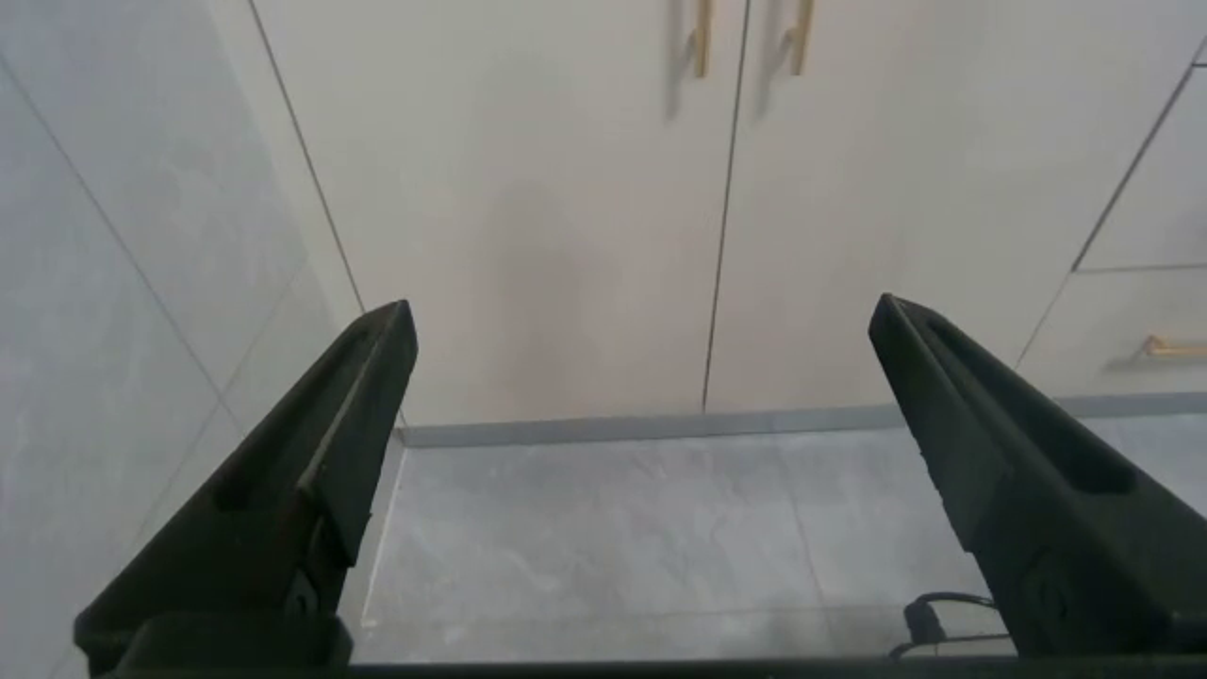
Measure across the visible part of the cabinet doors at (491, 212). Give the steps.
Physical size ≈ 38.4 cm
Opposite edges: (338, 212), (721, 212)
Size in pixels = 721 − 338 = 383 px
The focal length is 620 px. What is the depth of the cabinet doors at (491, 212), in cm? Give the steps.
Distance from the camera = focal length × physical size ÷ size in pixels = 620 × 38.4 ÷ 383 = 62.2 cm
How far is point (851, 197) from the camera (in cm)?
62.2
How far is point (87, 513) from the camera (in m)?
0.35
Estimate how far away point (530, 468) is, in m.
0.89
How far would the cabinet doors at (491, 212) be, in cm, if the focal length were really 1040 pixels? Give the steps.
Distance from the camera = focal length × physical size ÷ size in pixels = 1040 × 38.4 ÷ 383 = 104.3 cm
